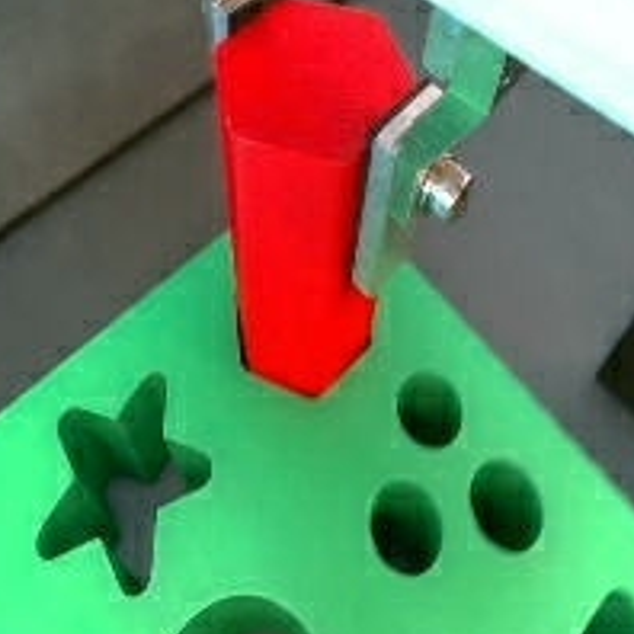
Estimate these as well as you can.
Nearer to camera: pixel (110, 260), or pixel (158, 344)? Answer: pixel (158, 344)
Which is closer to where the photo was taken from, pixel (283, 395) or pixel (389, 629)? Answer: pixel (389, 629)
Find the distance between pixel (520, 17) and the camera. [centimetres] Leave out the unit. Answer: 7.3
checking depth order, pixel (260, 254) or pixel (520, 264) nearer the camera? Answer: pixel (260, 254)
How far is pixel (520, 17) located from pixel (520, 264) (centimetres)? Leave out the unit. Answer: 20.4
